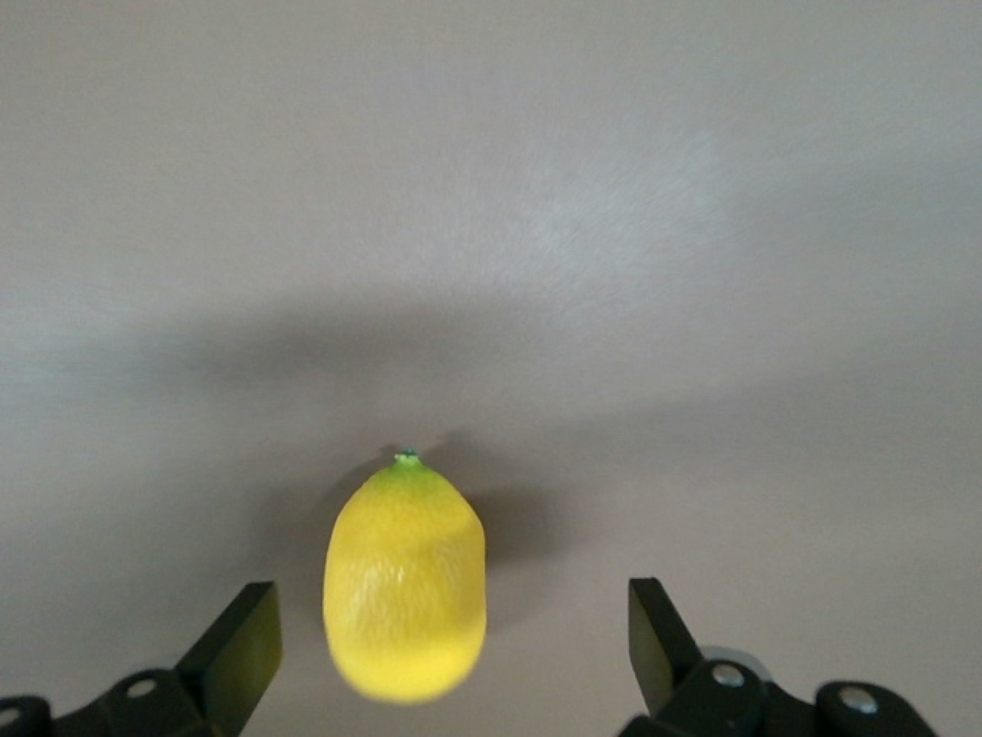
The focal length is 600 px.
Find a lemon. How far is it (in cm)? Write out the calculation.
Location: (404, 571)
Edge pixels: (405, 452), (405, 702)
Span in the image = 702 - 452 = 250 px
True span: about 8.9 cm
Distance = focal length * true span / span in the image = 600 * 8.9 / 250 = 21.4 cm
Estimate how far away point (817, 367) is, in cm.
25.5
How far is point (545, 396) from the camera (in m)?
0.250
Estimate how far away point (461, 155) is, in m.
0.235
